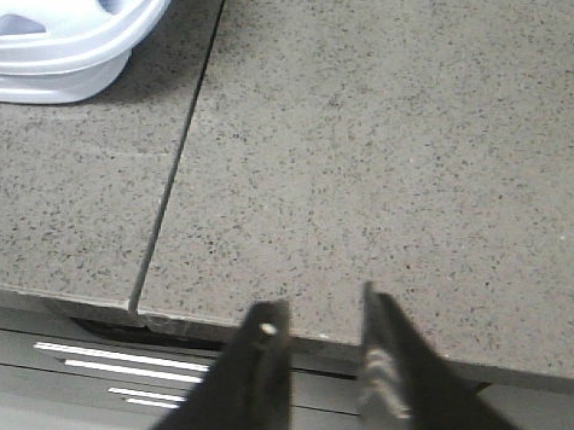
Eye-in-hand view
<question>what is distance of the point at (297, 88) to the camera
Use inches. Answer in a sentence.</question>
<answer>Measured from the camera, the point at (297, 88) is 14.4 inches away.</answer>
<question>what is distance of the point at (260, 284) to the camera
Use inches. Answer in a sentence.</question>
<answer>Measured from the camera, the point at (260, 284) is 12.3 inches away.</answer>
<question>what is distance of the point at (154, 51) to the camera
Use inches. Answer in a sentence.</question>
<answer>Measured from the camera, the point at (154, 51) is 15.0 inches away.</answer>
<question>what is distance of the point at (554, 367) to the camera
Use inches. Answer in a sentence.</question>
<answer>Measured from the camera, the point at (554, 367) is 11.5 inches away.</answer>
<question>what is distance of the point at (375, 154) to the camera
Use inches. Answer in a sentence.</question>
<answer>Measured from the camera, the point at (375, 154) is 13.6 inches away.</answer>
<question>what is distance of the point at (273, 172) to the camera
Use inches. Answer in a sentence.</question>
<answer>Measured from the camera, the point at (273, 172) is 13.4 inches away.</answer>
